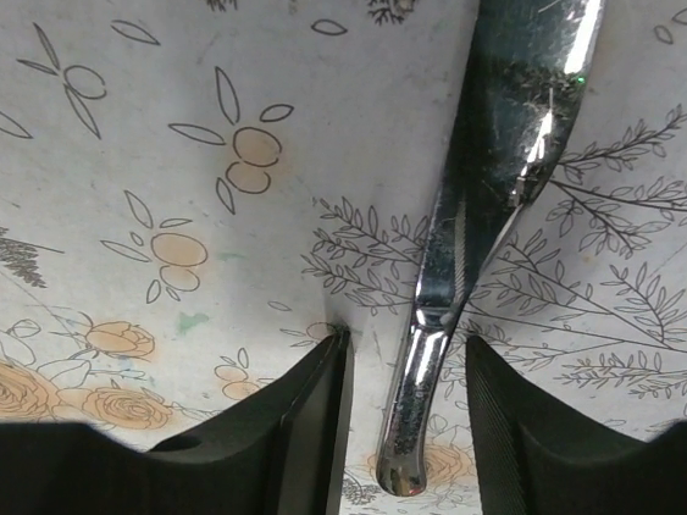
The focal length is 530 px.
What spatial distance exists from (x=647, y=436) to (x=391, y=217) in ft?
0.446

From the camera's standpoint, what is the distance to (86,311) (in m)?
0.149

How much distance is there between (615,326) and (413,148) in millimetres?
79

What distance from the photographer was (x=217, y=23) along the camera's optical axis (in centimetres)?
9.2

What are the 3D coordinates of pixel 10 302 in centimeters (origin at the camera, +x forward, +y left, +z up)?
(14.8, 8.6, -1.2)

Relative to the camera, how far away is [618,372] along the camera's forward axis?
149 millimetres

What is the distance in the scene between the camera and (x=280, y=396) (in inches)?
3.75

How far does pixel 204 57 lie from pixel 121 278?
0.066m

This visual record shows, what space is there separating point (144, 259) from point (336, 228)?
0.157 ft

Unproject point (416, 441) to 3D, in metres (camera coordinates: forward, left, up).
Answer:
(0.178, -0.026, -0.063)

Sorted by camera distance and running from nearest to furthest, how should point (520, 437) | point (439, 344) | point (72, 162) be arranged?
point (520, 437)
point (72, 162)
point (439, 344)

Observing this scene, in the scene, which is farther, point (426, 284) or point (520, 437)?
point (426, 284)

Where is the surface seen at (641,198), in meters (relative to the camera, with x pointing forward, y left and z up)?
(0.106, -0.064, 0.013)

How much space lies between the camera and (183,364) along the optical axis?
0.163 meters

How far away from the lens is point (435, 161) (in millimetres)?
105

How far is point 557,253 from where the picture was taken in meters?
0.119

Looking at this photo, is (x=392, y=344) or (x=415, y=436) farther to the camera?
(x=415, y=436)

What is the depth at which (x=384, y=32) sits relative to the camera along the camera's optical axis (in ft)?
0.292

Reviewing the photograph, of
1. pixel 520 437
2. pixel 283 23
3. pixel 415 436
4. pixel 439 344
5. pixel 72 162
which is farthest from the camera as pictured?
pixel 415 436

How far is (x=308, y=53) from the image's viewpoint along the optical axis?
9.3 cm

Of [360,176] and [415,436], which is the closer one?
[360,176]

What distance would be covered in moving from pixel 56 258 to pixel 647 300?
14.8 centimetres
